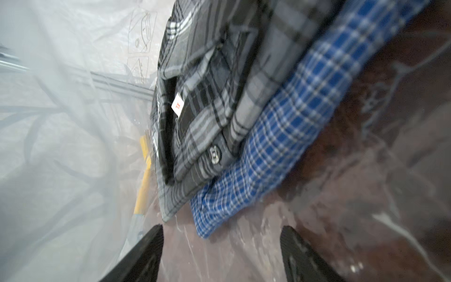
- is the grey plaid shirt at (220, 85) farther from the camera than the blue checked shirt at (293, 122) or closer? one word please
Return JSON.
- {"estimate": "farther"}
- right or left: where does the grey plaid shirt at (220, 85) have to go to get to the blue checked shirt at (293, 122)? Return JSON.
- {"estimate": "right"}
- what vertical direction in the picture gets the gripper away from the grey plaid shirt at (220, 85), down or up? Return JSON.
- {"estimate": "down"}
